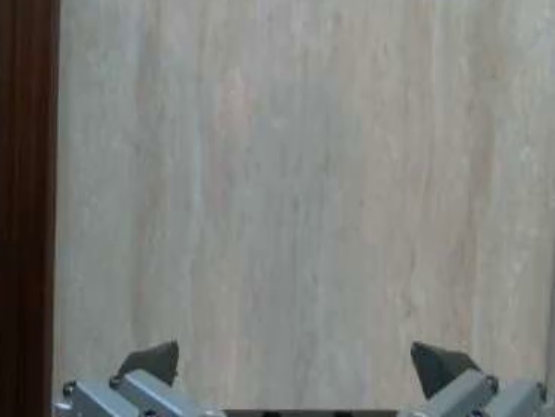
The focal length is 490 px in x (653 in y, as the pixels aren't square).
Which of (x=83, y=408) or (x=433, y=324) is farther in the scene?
(x=433, y=324)

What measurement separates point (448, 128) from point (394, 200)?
0.247 ft

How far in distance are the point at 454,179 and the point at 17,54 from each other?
431 millimetres

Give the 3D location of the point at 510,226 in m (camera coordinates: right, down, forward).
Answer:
(0.232, 0.013, 0.488)

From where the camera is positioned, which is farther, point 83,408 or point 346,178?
point 346,178

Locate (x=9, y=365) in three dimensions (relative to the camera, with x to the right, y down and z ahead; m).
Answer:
(-0.263, 0.115, 0.472)

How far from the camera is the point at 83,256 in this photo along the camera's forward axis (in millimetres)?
483

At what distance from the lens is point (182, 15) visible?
1.537ft

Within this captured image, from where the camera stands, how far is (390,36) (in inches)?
18.65

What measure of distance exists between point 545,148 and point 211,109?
0.332m

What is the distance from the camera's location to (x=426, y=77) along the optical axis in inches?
18.78

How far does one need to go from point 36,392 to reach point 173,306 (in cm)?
14.6

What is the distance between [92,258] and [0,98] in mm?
142

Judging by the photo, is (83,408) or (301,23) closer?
(83,408)

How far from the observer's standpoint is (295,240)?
1.589ft

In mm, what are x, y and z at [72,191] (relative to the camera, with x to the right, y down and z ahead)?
(-204, -13, 478)

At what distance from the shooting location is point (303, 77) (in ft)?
1.555

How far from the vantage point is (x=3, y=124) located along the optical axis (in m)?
0.457

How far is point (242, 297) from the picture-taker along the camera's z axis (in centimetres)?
48.7

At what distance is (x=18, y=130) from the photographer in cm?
45.5

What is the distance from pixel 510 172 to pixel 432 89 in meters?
0.100
